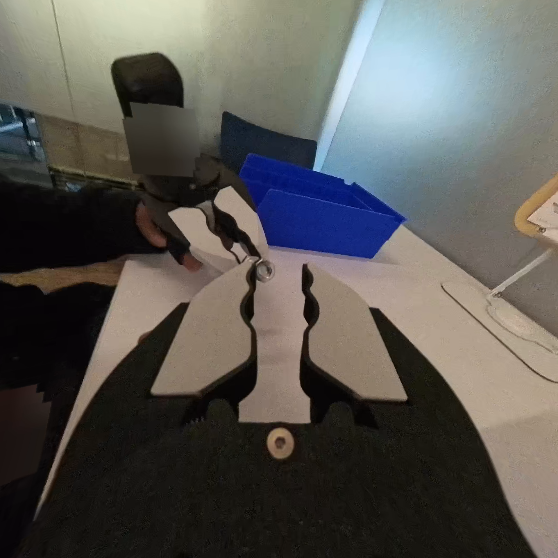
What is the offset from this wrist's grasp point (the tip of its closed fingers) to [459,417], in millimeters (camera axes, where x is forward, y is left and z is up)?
(-86, -44, -44)

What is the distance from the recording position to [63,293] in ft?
1.077

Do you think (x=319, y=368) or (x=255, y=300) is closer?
(x=319, y=368)

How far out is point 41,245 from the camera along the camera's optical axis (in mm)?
285

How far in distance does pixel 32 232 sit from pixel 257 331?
0.954 feet

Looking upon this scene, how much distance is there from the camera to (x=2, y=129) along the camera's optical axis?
6.641ft

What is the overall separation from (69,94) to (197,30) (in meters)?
0.565

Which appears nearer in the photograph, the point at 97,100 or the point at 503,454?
the point at 503,454

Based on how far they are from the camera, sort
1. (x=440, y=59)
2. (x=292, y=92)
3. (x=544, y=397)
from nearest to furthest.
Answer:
(x=544, y=397) < (x=440, y=59) < (x=292, y=92)

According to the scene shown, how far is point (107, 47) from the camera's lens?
878mm

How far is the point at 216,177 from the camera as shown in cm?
23.0

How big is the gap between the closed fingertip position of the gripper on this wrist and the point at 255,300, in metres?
0.165

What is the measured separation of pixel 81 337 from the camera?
0.277 meters

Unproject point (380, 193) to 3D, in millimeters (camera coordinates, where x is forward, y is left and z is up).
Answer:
(928, -403, 337)

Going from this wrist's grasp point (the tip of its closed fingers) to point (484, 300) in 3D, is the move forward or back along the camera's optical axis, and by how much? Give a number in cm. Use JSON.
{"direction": "forward", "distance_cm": 35.0}

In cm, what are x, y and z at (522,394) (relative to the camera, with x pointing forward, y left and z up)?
(30.4, -31.7, -15.0)

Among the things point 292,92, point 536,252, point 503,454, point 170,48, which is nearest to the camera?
point 503,454

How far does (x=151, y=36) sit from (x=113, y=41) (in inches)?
5.52

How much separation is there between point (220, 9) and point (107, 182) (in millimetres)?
934

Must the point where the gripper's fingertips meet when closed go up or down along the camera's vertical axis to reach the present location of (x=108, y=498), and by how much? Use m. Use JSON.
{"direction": "down", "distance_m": 0.049}

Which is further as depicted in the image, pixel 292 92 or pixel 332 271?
pixel 292 92

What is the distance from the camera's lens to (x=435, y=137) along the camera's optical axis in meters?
0.734

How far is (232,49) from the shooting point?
99.6cm

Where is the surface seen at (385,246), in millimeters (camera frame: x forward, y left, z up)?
(591, -270, 81)

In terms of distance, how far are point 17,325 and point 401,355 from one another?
363 millimetres

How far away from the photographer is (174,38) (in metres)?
0.922

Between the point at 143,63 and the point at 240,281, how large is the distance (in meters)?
0.171
